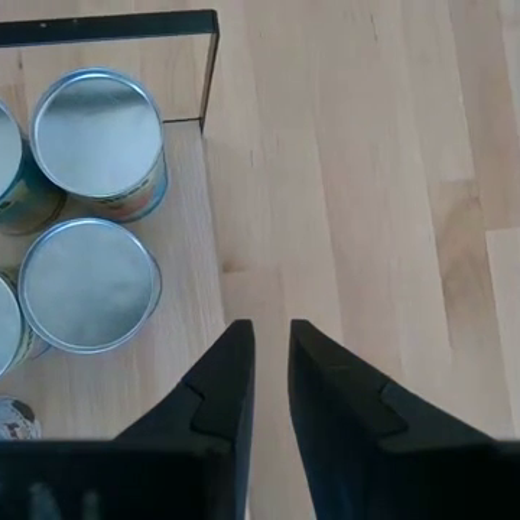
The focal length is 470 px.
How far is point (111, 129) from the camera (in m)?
0.24
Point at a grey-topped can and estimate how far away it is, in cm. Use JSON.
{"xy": [91, 283], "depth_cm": 24.0}
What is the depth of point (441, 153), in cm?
41.3
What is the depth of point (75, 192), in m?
0.24
